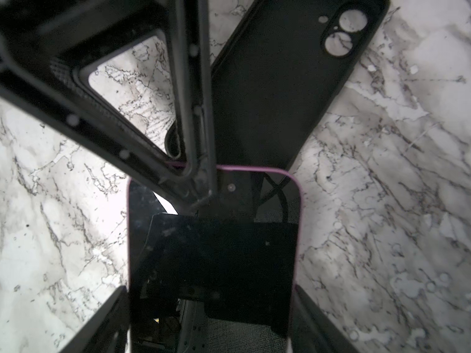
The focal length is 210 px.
Of the two upright gridlines in a rule-of-thirds overlay, which one, left or right, is closer to the marble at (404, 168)?
a) left
b) right
b)
Poking the marble so it moves away from the image's vertical centre line: left or right side?
a) right
b) left
b)
